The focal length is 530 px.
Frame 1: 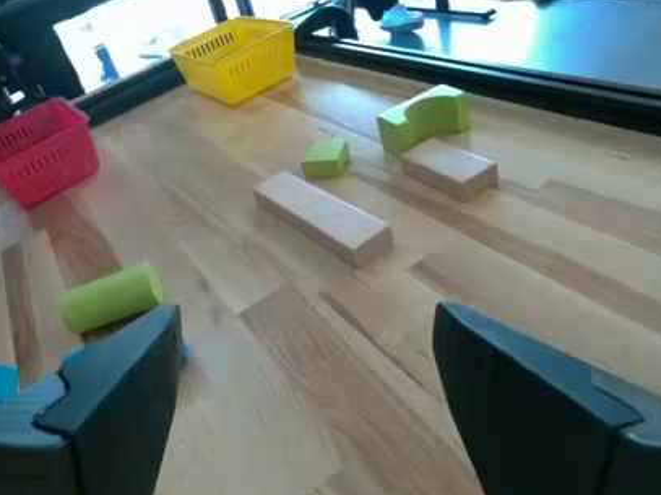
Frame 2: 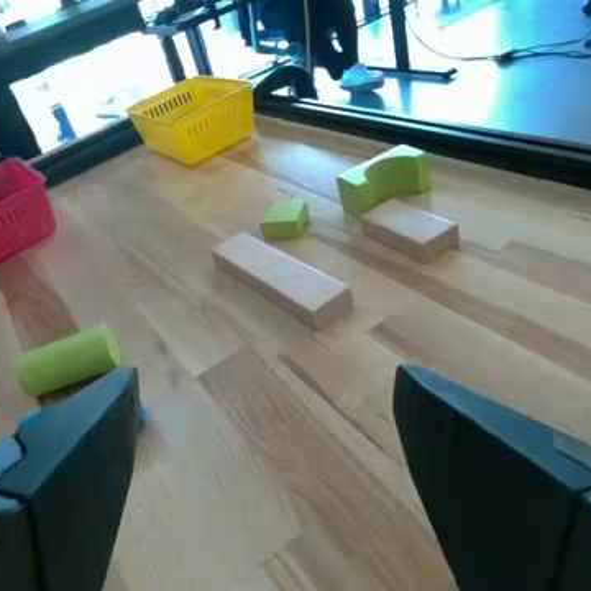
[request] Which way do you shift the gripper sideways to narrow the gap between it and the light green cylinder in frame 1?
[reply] Left
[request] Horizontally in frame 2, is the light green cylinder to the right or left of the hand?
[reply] Left
